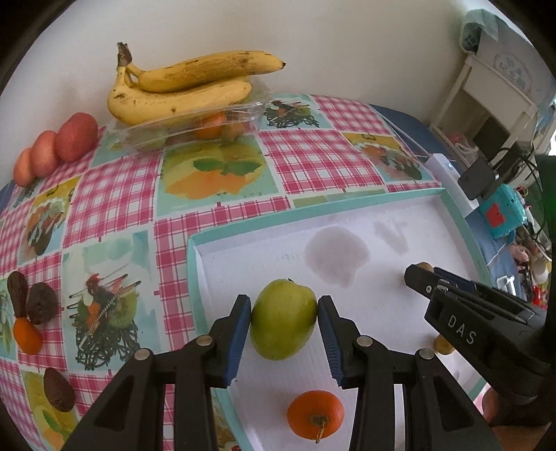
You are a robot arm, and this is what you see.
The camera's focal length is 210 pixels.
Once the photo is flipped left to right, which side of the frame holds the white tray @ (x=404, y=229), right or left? left
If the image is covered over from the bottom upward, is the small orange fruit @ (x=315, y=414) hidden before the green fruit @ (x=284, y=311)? yes
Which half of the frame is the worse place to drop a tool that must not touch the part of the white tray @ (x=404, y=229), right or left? right
